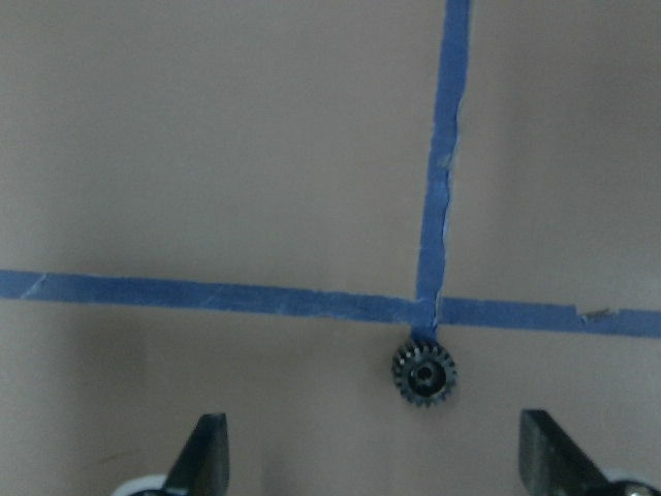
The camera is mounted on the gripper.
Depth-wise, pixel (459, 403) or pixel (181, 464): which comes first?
Pixel (181, 464)

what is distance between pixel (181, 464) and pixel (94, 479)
About 0.09 m

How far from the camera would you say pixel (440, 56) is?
About 0.16 m

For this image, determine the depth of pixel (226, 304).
About 0.17 m

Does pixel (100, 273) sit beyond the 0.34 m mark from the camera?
No

